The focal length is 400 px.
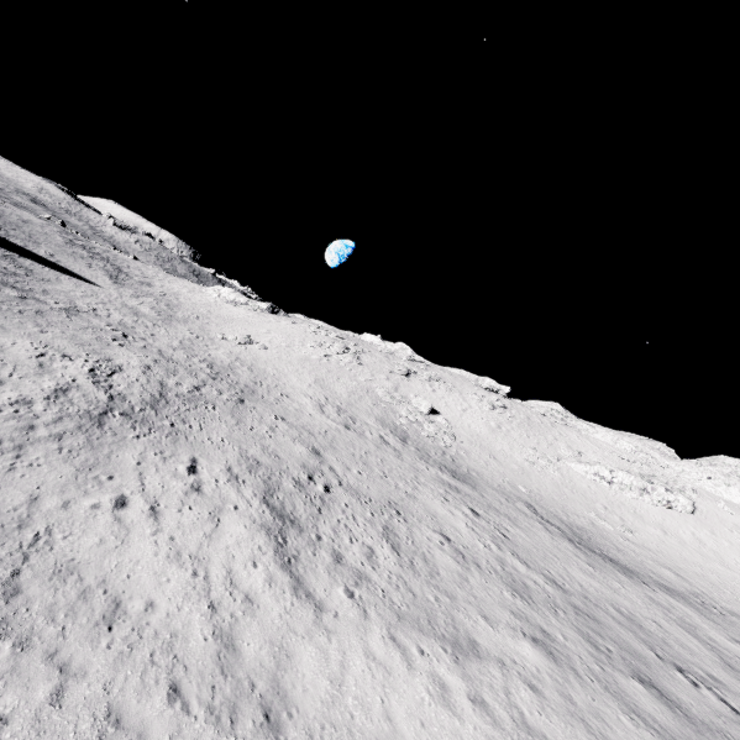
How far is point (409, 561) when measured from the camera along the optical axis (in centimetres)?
1580

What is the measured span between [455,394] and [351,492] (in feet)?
114

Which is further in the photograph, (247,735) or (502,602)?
(502,602)

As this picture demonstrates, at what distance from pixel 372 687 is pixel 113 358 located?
21.3 m

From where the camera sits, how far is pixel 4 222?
4310 cm

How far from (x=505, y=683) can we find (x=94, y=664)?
1035 centimetres

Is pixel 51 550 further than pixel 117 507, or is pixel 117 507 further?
pixel 117 507

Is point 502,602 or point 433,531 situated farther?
point 433,531

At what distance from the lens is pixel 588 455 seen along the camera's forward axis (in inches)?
1901

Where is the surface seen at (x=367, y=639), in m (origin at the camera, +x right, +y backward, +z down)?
(-0.05, -11.23, 7.57)

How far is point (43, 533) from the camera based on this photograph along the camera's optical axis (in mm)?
10363

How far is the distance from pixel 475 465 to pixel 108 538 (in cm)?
3069

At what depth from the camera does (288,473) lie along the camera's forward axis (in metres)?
18.8

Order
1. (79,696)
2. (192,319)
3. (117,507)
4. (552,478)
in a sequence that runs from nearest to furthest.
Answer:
(79,696)
(117,507)
(552,478)
(192,319)

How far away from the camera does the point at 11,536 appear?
985cm

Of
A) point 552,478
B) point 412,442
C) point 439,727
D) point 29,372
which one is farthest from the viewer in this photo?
point 552,478

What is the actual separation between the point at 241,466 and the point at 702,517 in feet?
156

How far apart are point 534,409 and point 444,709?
55424 mm

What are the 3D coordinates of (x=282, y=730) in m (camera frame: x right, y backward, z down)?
(-1.75, -8.12, 7.27)

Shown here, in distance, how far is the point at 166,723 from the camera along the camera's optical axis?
7470 millimetres

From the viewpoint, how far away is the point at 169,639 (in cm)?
907

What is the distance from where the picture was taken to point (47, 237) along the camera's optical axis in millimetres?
47740

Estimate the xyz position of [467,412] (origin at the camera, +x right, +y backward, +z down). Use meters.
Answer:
(12.05, -48.40, 5.21)
